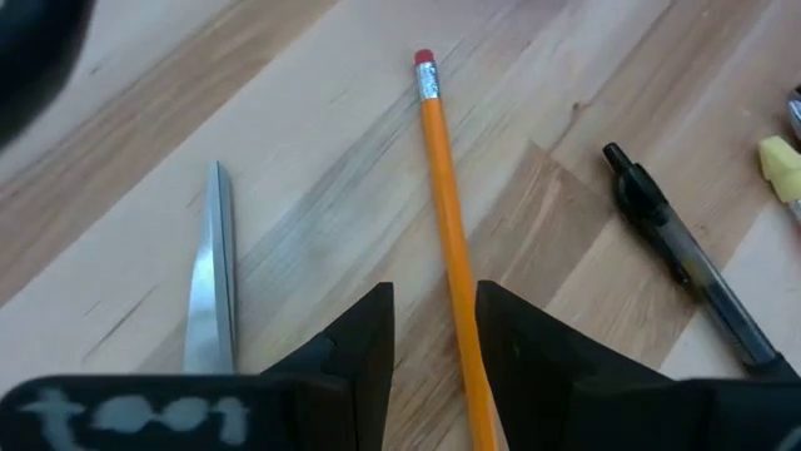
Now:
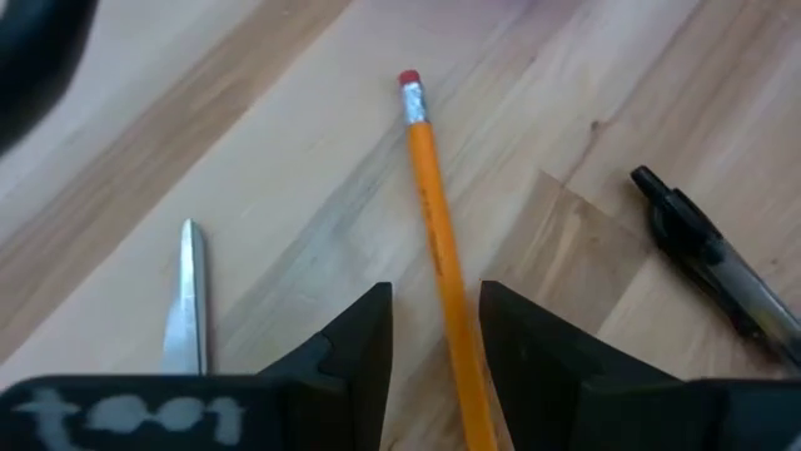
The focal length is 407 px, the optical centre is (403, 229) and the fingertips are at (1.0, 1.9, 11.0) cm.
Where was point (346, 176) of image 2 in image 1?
[363, 132]
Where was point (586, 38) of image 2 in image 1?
[574, 29]
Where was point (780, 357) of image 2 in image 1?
[701, 297]
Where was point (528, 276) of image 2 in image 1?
[517, 227]
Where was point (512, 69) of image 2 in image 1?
[509, 52]
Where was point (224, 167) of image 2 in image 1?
[248, 113]
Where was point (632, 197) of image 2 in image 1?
[602, 167]
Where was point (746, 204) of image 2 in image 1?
[687, 179]
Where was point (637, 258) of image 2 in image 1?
[602, 217]
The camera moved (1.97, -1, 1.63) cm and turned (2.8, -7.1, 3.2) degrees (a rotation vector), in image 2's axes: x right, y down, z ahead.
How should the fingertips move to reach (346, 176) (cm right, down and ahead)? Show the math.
In image 1: (363, 132)
Lens distortion: small
Corrected for the turn = (363, 132) rotated by (-2.8, 7.1, -3.2) degrees = (409, 154)
Shift in x = 409 − 346 = 63 px
Pixels from centre = 409 − 403 = 6 px
Depth = (focal length × move right − pixels from centre × move ahead) / shift = (407 × 1.97 − 6 × 1.63) / 63 = (801.79 − 9.78) / 63 = 792.01 / 63 = 12.6 cm
Right of the camera = (x − centre x) × depth / focal length = (346 − 403) × 12.6 / 407 = -1.8 cm
Down from the camera = (y − centre y) × depth / focal length = (176 − 229) × 12.6 / 407 = -1.6 cm
Offset = (right, down, depth) − fingertips = (-1.8, -1.6, 12.6) − (1.0, 1.9, 11.0) = (-2.8, -3.5, 1.6) cm
Between the fingers? no
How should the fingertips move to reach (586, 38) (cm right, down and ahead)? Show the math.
In image 1: (574, 29)
Lens distortion: small
Corrected for the turn = (574, 29) rotated by (-2.8, 7.1, -3.2) degrees = (620, 31)
Shift in x = 620 − 586 = 34 px
Pixels from centre = 620 − 403 = 217 px
Depth = (focal length × move right − pixels from centre × move ahead) / shift = (407 × 1.97 − 217 × 1.63) / 34 = (801.79 − 353.71) / 34 = 448.08 / 34 = 13.2 cm
Right of the camera = (x − centre x) × depth / focal length = (586 − 403) × 13.2 / 407 = 5.9 cm
Down from the camera = (y − centre y) × depth / focal length = (38 − 229) × 13.2 / 407 = -6.2 cm
Offset = (right, down, depth) − fingertips = (5.9, -6.2, 13.2) − (1.0, 1.9, 11.0) = (4.9, -8.1, 2.2) cm
Between the fingers? no
